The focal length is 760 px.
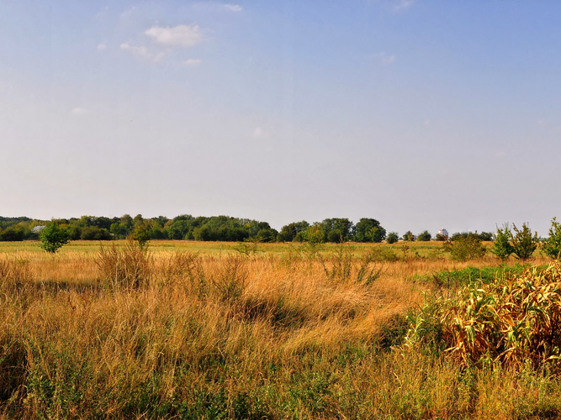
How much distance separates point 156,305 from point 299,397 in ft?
12.7

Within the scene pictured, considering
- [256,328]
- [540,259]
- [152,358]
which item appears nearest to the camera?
[152,358]

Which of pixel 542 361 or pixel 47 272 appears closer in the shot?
pixel 542 361

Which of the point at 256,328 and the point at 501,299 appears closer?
the point at 501,299

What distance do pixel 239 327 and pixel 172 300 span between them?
5.19 feet

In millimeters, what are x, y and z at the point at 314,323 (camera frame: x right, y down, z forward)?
(501, 1546, 10452)

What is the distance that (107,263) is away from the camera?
13.9m

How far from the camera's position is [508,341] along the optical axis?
692 centimetres

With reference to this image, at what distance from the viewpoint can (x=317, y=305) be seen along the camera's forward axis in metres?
11.4

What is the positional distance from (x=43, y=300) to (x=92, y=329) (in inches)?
70.5

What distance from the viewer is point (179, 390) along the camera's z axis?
696cm

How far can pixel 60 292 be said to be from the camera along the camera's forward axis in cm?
1159

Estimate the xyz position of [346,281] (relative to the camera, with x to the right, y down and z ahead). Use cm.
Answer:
(126, 133, 1414)

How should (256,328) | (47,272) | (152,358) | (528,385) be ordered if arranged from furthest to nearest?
1. (47,272)
2. (256,328)
3. (152,358)
4. (528,385)

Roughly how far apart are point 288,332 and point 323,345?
3.48 feet

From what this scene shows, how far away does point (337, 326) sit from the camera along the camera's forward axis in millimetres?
9835

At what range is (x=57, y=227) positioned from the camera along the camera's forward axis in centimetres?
5408

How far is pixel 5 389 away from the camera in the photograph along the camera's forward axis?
726cm

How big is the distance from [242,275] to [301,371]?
5.39m

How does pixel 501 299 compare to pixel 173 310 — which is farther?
pixel 173 310

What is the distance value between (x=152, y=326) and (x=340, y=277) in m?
6.75

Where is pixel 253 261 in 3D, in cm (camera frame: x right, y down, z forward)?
(-49, 114, 1732)

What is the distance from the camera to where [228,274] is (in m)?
12.1
